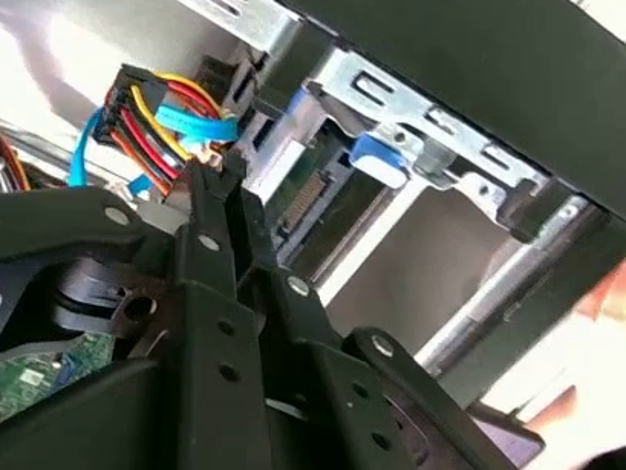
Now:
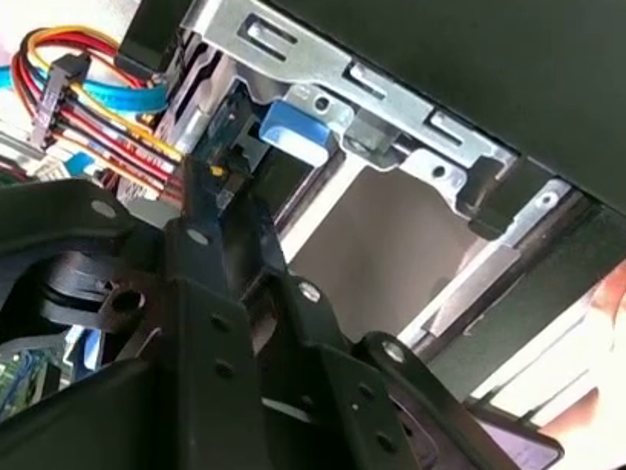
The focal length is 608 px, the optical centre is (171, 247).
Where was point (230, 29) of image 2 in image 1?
[344, 82]
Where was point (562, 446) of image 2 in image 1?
[543, 439]
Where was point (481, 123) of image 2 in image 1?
[526, 151]
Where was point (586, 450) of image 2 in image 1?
[564, 442]
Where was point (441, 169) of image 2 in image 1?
[486, 188]
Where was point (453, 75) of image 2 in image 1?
[509, 117]
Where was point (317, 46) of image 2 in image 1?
[408, 95]
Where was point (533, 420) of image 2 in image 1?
[519, 416]
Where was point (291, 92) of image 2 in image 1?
[378, 128]
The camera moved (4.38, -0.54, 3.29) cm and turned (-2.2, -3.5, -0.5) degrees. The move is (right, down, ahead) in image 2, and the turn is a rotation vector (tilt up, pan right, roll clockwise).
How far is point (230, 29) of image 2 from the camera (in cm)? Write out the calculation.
Same point in image 1: (344, 82)
Lens distortion: small
Without the rotation = (344, 82) rotated by (2.2, 3.5, 0.5) degrees = (389, 55)
Shift in x = 389 - 230 = 159 px
Pixels from centre = 389 - 171 = 218 px
Depth = (focal length * move right - pixels from centre * move ahead) / shift = (608 * 4.38 - 218 * 3.29) / 159 = (2663.04 - 717.22) / 159 = 1945.82 / 159 = 12.2 cm
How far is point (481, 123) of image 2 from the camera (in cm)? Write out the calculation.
Same point in image 1: (526, 151)
Lens distortion: small
Without the rotation = (526, 151) rotated by (2.2, 3.5, 0.5) degrees = (581, 126)
Shift in x = 581 - 481 = 100 px
Pixels from centre = 581 - 171 = 410 px
Depth = (focal length * move right - pixels from centre * move ahead) / shift = (608 * 4.38 - 410 * 3.29) / 100 = (2663.04 - 1348.9) / 100 = 1314.14 / 100 = 13.1 cm
